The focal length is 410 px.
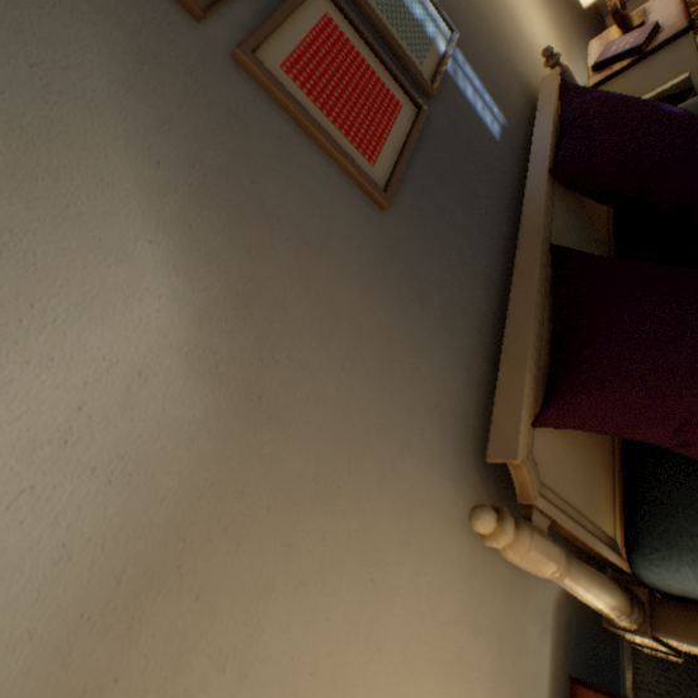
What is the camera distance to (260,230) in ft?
1.92

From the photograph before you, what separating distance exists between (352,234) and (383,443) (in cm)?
36

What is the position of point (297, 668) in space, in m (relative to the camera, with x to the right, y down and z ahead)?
(-0.06, 0.38, 0.51)

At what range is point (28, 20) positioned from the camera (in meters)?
0.44

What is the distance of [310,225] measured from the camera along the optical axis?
2.13 feet

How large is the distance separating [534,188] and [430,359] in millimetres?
639

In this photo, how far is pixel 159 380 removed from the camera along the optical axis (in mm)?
463

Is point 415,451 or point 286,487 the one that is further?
point 415,451

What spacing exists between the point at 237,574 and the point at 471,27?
157 centimetres

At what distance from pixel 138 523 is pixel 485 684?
2.12ft

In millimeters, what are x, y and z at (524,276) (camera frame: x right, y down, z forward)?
(402, -169, 915)

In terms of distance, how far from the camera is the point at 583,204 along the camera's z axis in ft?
4.27

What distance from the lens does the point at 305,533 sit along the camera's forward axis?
21.5 inches

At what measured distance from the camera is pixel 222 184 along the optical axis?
0.56 metres

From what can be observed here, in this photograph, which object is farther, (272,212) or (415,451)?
(415,451)

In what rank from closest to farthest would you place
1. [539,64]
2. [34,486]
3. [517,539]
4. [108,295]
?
[34,486] → [108,295] → [517,539] → [539,64]

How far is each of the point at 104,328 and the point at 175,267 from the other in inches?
4.3

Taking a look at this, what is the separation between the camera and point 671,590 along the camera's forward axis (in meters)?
0.80

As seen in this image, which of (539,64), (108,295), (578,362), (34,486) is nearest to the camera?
(34,486)

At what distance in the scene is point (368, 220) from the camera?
742mm

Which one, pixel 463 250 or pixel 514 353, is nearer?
pixel 514 353

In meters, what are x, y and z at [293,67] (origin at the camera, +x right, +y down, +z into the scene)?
(-0.10, -0.49, 0.68)

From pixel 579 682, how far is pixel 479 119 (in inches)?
50.3
